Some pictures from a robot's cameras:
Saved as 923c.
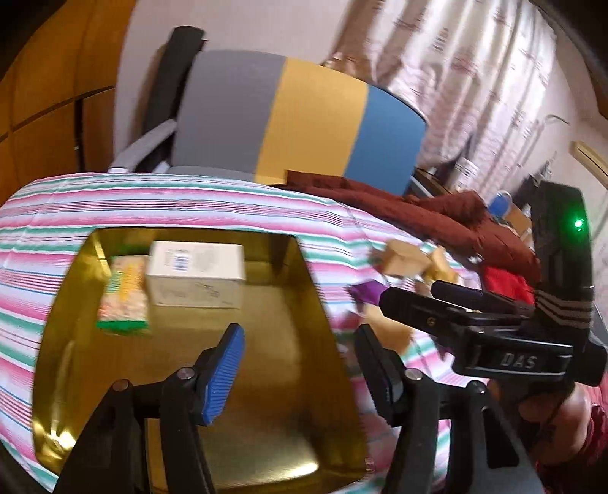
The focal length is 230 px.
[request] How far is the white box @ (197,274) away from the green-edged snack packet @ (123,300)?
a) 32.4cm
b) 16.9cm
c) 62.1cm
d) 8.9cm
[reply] d
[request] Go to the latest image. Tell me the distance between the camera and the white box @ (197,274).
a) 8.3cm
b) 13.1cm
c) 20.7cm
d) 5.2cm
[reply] c
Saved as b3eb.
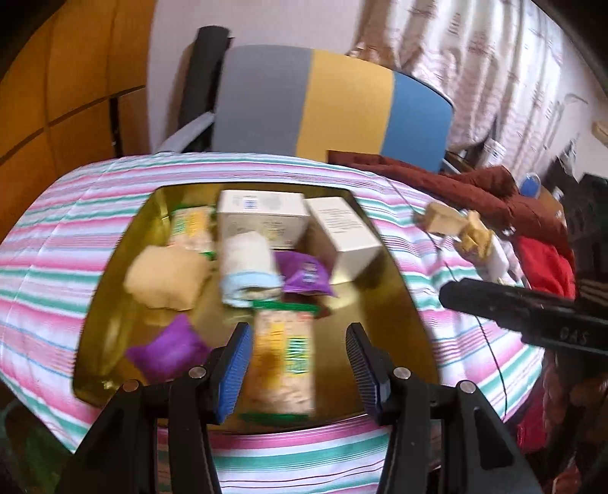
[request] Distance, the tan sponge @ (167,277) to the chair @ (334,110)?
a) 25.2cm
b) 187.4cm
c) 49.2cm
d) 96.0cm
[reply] d
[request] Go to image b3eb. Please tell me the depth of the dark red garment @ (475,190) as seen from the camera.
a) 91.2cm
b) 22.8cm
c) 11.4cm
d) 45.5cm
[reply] d
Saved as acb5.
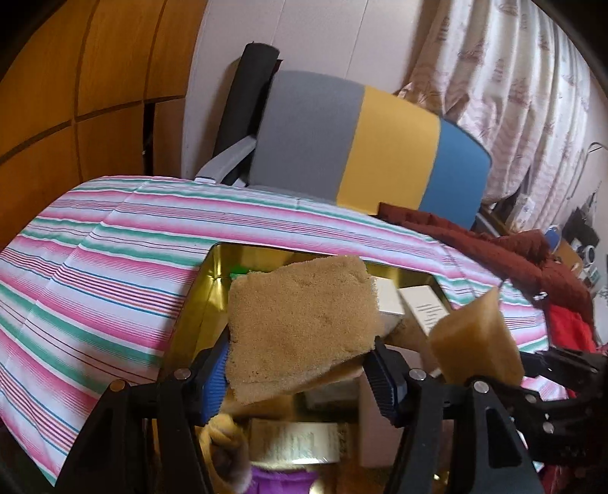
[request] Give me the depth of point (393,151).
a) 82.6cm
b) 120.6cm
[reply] a
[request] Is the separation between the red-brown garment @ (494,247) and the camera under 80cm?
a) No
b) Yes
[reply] b
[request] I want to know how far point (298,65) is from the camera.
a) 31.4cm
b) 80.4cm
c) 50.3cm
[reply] b
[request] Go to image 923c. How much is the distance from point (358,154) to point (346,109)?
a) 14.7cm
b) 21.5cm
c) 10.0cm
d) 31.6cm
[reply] b
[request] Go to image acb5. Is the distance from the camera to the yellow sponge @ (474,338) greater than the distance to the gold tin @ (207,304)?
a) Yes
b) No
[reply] b
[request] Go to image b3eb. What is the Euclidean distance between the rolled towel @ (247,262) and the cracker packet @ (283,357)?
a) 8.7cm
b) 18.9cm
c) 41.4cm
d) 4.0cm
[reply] a
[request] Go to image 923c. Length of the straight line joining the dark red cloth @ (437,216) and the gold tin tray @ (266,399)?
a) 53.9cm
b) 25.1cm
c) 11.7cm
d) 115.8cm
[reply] a
